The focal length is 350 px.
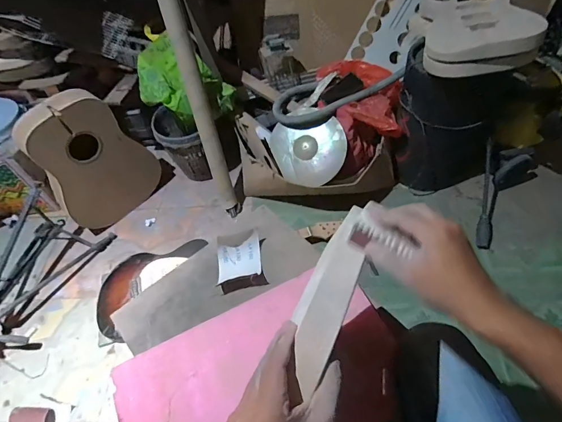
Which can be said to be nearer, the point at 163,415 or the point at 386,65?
the point at 163,415

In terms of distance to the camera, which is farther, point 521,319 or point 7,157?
point 7,157

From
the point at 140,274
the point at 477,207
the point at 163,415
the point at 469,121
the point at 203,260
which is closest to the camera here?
the point at 163,415

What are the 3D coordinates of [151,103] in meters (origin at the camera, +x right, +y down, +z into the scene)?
(-0.459, -0.382, 1.298)

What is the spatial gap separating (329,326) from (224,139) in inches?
46.58

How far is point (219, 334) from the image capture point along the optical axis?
740mm

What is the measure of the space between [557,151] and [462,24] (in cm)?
66.7

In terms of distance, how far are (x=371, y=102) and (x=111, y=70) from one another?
1.076 m

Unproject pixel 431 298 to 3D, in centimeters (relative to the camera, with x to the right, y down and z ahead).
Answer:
(15.3, 8.9, 34.9)

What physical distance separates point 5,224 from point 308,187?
1.259m

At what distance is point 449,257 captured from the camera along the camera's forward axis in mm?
340

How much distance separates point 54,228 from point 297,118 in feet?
3.362

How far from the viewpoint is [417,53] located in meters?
1.070

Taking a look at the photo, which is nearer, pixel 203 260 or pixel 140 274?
pixel 203 260

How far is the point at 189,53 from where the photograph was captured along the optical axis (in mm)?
1126

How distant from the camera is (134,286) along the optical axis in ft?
4.014

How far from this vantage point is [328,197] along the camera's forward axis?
133.7cm

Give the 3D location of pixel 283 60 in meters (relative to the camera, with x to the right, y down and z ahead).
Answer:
(0.014, -0.593, 1.417)

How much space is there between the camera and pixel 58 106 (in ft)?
3.762

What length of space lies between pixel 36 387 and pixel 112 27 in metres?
1.269

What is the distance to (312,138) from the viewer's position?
50.51 inches

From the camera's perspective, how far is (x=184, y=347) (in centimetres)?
72.8

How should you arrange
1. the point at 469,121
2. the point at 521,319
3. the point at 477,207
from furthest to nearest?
the point at 477,207 → the point at 469,121 → the point at 521,319
